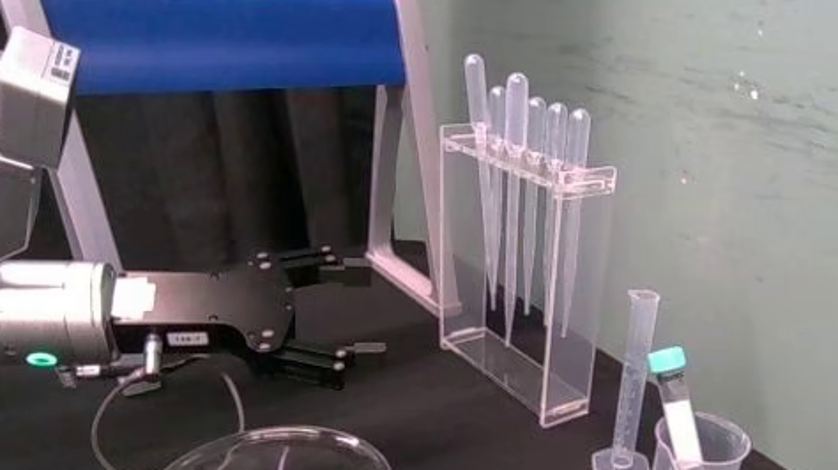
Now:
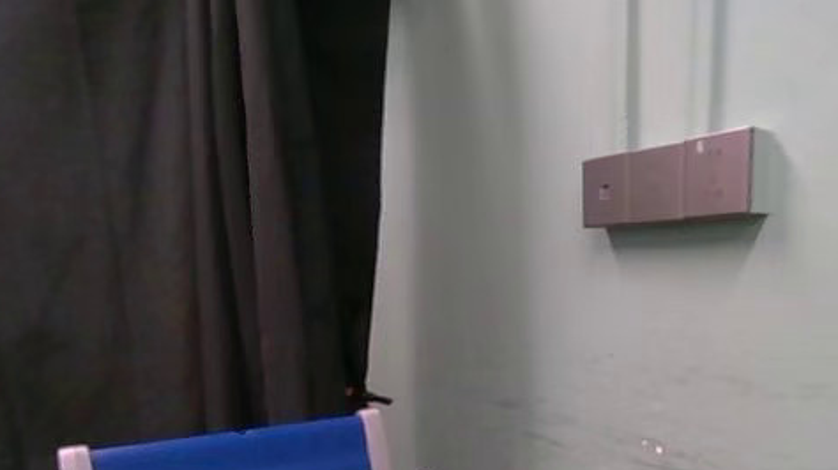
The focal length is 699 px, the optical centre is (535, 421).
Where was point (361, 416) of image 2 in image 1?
out of view
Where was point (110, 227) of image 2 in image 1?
out of view
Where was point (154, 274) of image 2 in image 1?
out of view
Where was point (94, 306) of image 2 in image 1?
out of view
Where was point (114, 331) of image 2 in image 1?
out of view
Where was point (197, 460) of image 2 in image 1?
[182, 18]
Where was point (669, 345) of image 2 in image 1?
out of view
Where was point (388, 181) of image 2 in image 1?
out of view
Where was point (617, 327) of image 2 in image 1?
out of view
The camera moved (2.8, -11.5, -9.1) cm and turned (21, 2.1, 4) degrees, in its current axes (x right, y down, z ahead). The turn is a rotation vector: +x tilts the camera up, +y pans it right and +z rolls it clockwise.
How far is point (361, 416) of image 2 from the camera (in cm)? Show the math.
Match in image 1: out of view, so can't triangulate
Depth ≈ 76.7 cm
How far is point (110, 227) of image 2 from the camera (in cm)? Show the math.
Match in image 1: out of view, so can't triangulate
Depth ≈ 112.9 cm
